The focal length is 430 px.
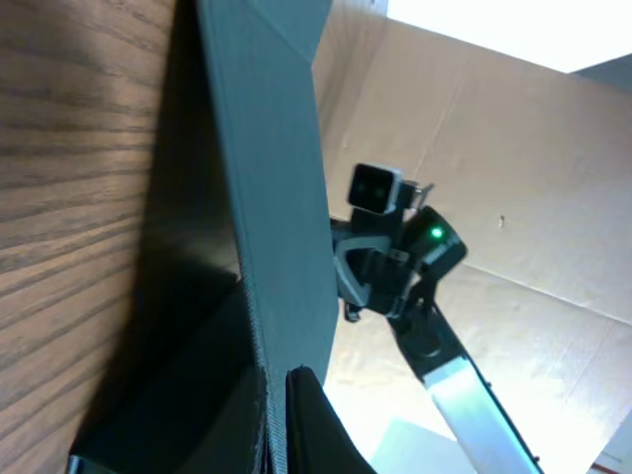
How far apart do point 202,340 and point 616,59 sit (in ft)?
3.049

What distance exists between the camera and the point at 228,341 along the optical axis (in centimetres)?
23.6

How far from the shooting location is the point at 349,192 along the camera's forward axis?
1.337 feet

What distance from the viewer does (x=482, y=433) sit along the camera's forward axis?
448 millimetres

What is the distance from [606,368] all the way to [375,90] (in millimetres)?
770

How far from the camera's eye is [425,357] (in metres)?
0.442

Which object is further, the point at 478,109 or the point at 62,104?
the point at 478,109

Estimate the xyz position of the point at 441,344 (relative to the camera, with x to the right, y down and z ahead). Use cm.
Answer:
(12.6, 10.9, 44.3)

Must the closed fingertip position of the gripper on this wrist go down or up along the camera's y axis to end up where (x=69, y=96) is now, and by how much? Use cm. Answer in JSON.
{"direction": "up", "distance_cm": 6.3}

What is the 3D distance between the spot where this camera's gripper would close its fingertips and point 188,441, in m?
0.090

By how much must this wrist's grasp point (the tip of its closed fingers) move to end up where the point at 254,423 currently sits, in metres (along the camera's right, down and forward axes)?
(-0.001, -0.004, -0.028)

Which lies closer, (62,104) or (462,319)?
(62,104)

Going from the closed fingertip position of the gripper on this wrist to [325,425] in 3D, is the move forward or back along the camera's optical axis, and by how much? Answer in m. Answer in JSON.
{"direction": "back", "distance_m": 0.029}

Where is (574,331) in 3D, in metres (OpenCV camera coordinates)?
(0.548, 0.201, 0.951)

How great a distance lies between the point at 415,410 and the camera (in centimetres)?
103.9

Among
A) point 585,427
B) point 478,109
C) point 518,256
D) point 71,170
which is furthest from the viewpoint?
point 585,427

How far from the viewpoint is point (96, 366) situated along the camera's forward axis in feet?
0.465

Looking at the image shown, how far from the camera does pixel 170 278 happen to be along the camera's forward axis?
183 mm

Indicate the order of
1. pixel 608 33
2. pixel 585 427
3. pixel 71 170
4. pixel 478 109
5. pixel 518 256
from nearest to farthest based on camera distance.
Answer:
pixel 71 170
pixel 608 33
pixel 478 109
pixel 518 256
pixel 585 427

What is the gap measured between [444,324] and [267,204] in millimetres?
352

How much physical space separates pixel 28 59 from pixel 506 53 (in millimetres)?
925

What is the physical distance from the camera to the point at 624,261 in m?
0.904

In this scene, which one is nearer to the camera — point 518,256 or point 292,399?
point 292,399

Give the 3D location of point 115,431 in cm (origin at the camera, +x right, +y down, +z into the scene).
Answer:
(-7.8, 7.5, 15.9)

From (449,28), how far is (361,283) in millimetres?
627

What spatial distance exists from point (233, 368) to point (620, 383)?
1.057 metres

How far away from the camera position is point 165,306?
0.189 metres
